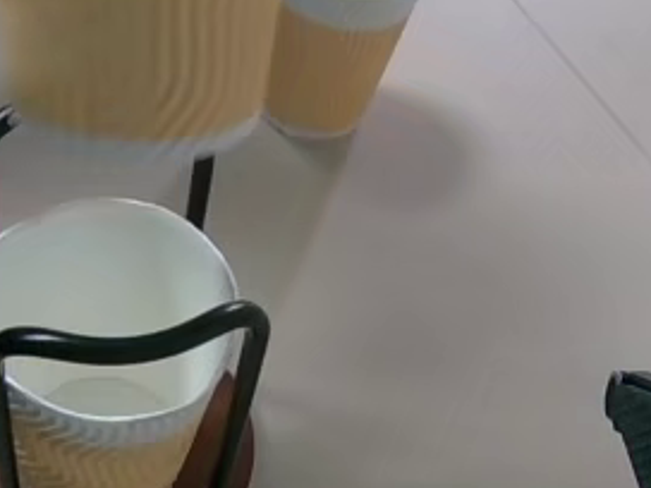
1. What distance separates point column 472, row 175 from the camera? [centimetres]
Around 44.0cm
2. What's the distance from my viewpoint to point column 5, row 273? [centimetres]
Around 24.1cm
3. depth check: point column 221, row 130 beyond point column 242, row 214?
No
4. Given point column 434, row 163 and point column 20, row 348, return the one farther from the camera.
Point column 434, row 163
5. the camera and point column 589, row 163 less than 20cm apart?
No
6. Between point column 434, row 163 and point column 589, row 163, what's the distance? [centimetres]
Around 7.6cm
